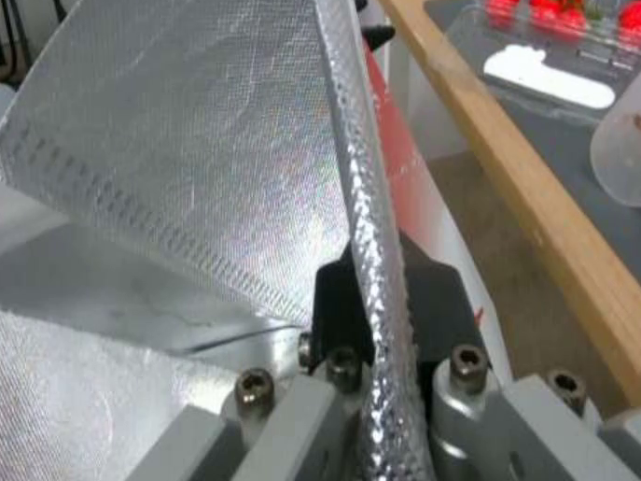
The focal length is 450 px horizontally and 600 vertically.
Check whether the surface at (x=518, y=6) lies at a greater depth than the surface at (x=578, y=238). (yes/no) yes
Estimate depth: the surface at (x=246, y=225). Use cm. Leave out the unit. 20.2
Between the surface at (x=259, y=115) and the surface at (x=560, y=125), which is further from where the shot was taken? surface at (x=560, y=125)
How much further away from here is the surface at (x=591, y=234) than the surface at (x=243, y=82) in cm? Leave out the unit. 12.7
